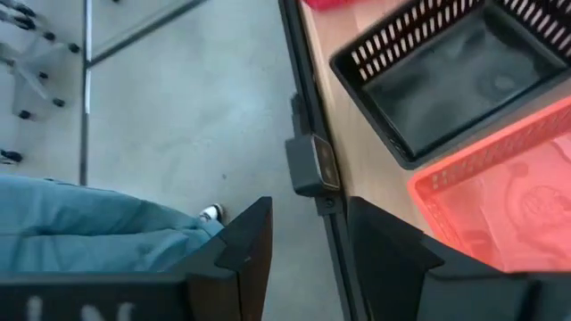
fingertip-to-black basket near (451,63) distance ... 21.9 centimetres
left or right from the gripper to the orange basket near (491,195) ... right
forward reach from the gripper tips to the orange basket near (491,195) ... 10.0 centimetres
